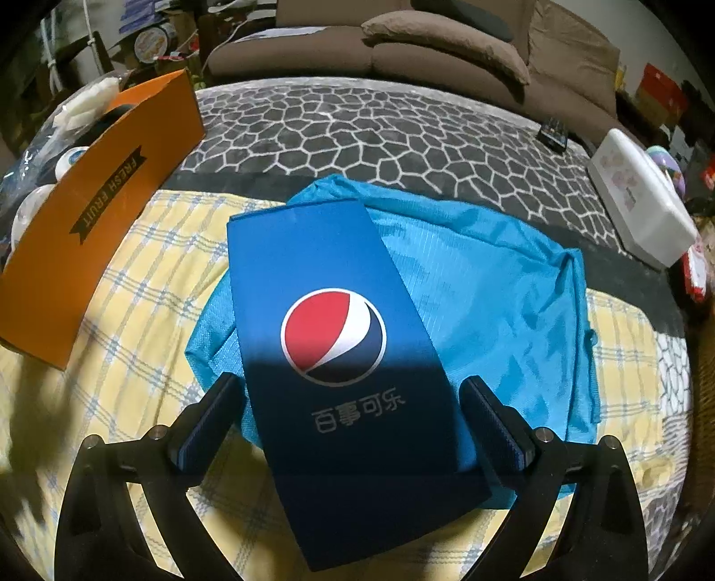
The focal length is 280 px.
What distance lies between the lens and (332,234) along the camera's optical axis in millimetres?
130

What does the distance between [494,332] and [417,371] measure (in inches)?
2.75

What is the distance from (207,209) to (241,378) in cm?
14.5

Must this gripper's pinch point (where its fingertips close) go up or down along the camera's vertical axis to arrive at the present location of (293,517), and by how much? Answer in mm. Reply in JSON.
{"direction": "down", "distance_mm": 39}

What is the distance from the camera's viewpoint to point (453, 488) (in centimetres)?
7.9

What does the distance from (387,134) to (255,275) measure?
0.223 meters

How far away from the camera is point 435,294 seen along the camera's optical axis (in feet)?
0.490

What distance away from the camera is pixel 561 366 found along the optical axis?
0.125 metres

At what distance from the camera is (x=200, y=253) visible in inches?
6.63

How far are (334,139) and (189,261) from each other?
17.8 centimetres

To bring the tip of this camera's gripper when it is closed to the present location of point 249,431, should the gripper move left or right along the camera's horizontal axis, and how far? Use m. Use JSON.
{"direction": "left", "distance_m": 0.047}

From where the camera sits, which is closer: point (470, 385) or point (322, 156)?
point (470, 385)

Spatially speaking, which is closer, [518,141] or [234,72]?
[518,141]

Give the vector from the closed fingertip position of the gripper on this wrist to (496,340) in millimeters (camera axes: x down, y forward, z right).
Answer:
(-12, 12, 82)

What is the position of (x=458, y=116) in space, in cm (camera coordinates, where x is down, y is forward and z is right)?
(-24.1, 29.0, 14.4)

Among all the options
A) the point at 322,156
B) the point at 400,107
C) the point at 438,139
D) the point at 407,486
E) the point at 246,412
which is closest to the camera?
the point at 407,486

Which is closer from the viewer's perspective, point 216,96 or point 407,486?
point 407,486

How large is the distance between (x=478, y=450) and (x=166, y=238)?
23.9 cm

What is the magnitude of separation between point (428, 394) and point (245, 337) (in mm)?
75

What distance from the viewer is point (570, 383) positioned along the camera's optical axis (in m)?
0.118

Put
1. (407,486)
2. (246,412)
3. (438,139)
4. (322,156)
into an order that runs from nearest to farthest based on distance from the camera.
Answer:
(407,486), (246,412), (322,156), (438,139)

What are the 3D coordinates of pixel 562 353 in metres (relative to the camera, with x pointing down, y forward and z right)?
(0.034, 0.127, 0.127)

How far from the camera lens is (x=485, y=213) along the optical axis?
0.165 metres

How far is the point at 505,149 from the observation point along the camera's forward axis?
0.257 meters

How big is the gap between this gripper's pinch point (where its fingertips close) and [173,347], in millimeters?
108

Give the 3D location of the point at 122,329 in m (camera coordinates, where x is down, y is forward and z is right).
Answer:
(0.022, 0.141, -0.158)

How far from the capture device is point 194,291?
0.156 metres
